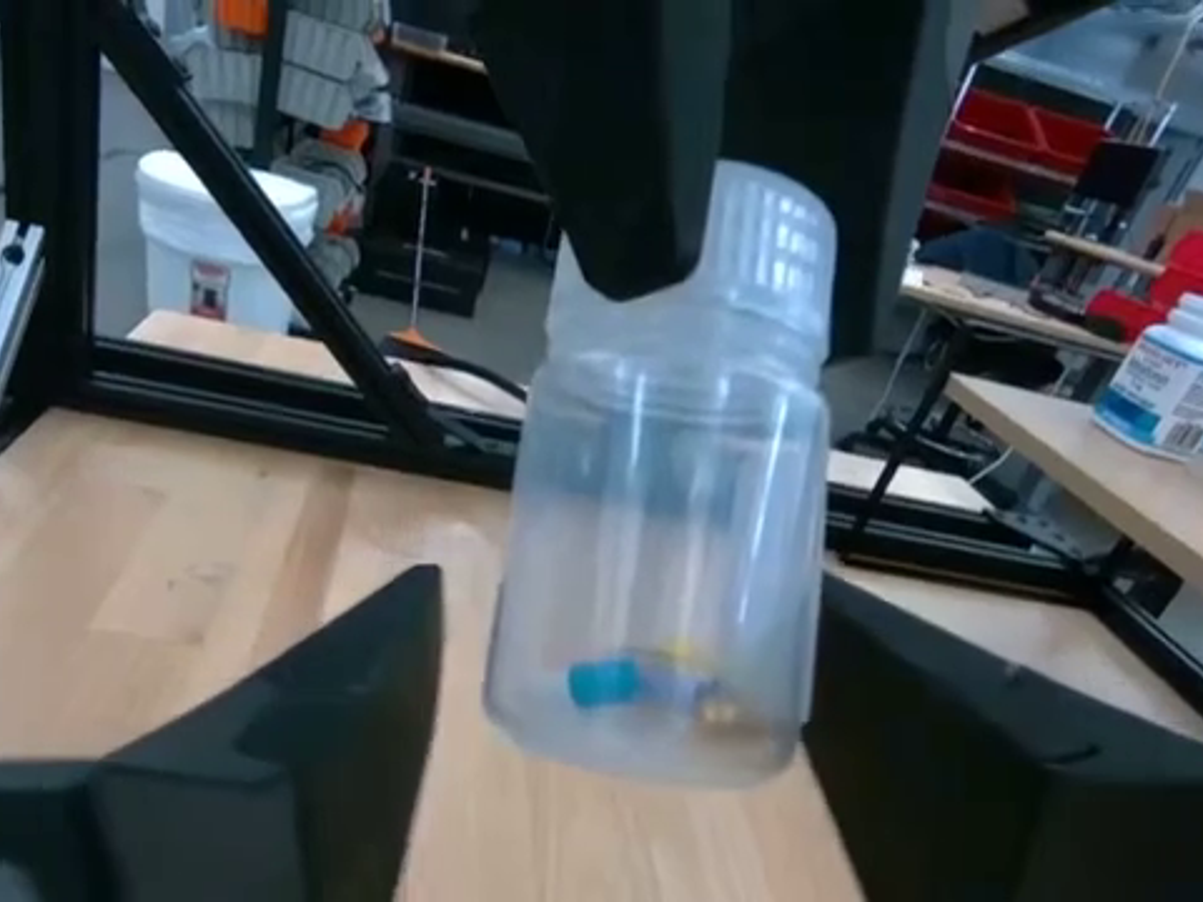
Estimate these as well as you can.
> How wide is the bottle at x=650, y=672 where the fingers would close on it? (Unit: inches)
1.3 inches
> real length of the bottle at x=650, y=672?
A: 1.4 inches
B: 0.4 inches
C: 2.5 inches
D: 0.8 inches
C
